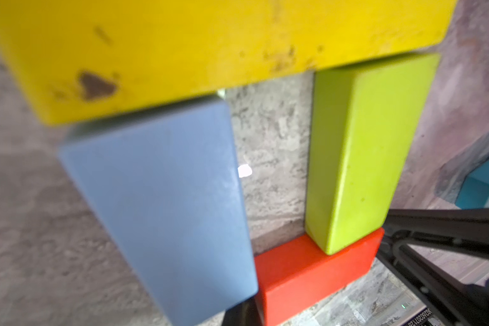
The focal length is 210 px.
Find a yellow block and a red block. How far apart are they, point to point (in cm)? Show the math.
Yellow block: pixel (369, 97), depth ≈ 5.3 cm
Red block: pixel (300, 275), depth ≈ 7.9 cm
Gap across the image ≈ 5.3 cm
Depth gap = 7.9 − 5.3 = 2.6 cm
Straight-line distance = √(gap across the image² + depth gap²) = √(5.3² + 2.6²) = 5.9 cm
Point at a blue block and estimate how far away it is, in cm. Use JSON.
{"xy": [152, 164], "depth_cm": 3.8}
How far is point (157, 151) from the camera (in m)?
0.037
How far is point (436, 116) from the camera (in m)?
0.096
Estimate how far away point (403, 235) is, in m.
0.098
